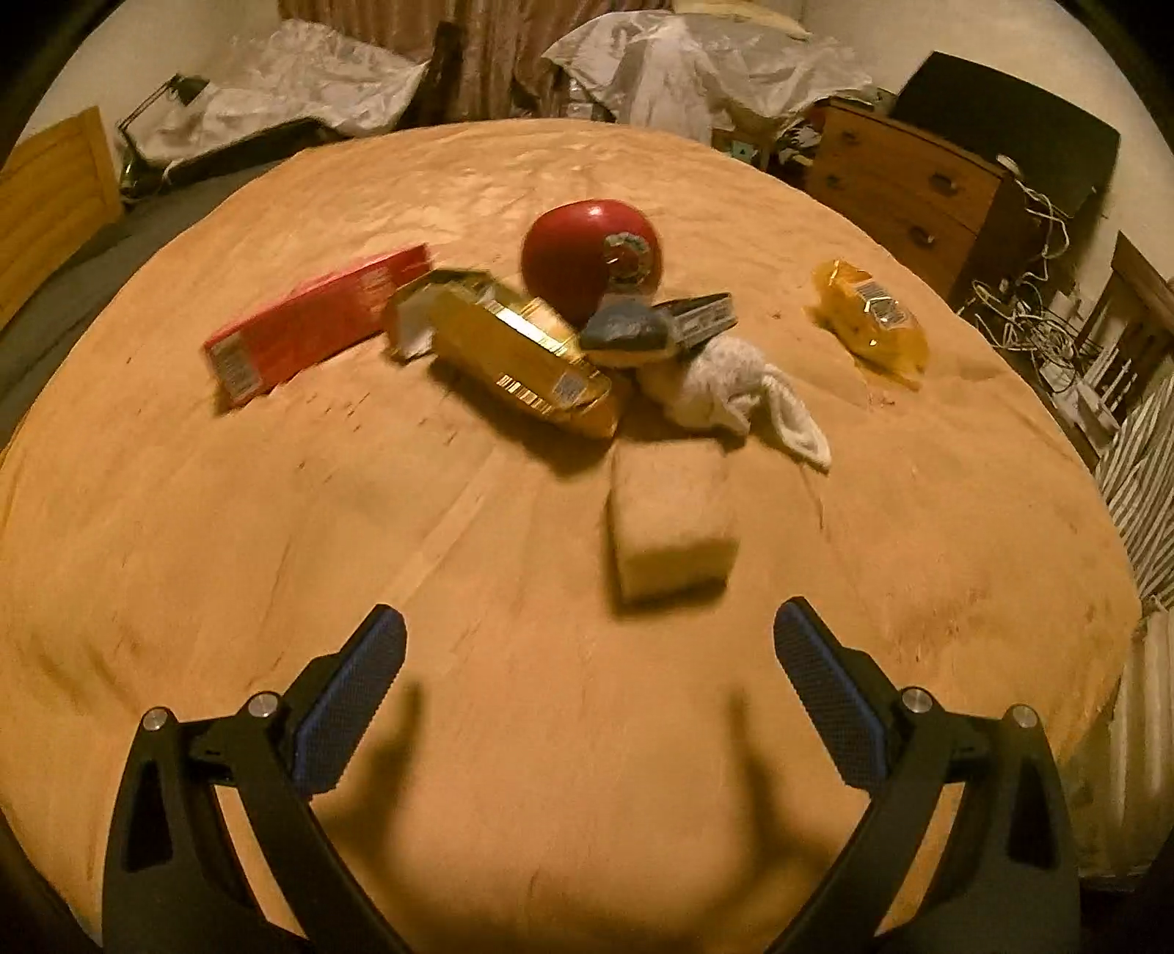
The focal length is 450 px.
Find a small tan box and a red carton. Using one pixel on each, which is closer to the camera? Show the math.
Small tan box: at (672, 525), depth: about 12.7 cm
Red carton: at (315, 323), depth: about 18.6 cm
Compare the depths: 12.7 < 18.6
Closer: small tan box
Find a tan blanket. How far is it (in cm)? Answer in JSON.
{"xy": [221, 515], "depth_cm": 14.0}
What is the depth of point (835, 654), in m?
0.08
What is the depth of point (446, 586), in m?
0.14
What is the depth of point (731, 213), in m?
0.44
